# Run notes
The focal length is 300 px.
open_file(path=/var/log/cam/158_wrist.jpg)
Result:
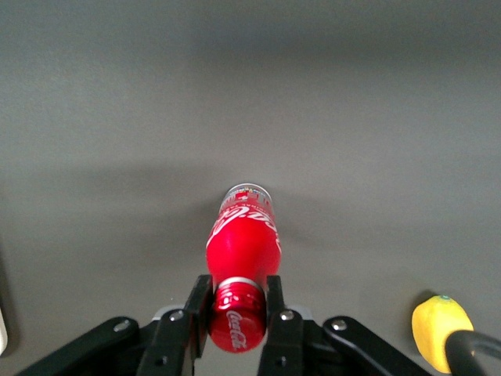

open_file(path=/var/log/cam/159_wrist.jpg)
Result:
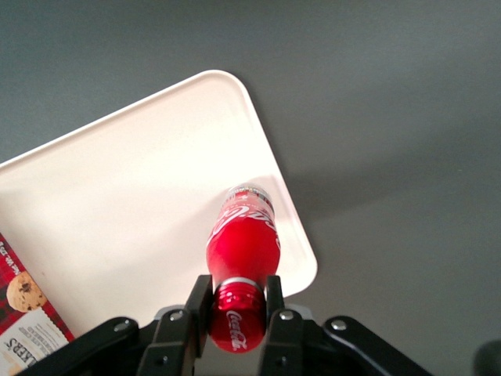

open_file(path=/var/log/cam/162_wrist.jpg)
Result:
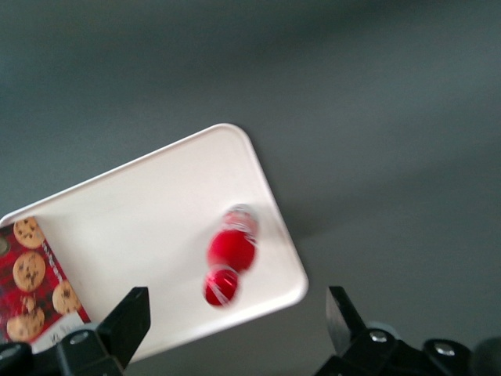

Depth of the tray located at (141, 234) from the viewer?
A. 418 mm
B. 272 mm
A.
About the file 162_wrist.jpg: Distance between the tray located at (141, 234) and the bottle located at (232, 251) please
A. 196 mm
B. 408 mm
A.
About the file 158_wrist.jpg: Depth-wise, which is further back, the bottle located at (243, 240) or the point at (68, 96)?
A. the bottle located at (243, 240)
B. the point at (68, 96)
B.
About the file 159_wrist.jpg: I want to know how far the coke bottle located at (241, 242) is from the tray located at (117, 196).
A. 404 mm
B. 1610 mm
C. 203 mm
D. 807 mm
C.
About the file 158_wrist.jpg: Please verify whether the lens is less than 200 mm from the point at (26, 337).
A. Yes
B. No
B.
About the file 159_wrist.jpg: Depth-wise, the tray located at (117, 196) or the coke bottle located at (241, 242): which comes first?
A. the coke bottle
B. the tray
A.
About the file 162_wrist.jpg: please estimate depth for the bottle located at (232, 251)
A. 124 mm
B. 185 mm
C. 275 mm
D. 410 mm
C.
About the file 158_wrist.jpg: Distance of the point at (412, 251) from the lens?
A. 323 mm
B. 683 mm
A.
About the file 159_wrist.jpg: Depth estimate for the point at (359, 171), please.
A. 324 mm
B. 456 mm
A.
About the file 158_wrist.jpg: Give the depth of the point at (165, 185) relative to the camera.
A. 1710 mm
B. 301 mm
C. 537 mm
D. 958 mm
B.
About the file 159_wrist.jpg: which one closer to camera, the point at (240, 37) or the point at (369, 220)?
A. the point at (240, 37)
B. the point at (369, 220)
A.
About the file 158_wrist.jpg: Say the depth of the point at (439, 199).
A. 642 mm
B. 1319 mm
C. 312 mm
C.
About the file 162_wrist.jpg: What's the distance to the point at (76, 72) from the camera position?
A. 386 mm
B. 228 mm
A.
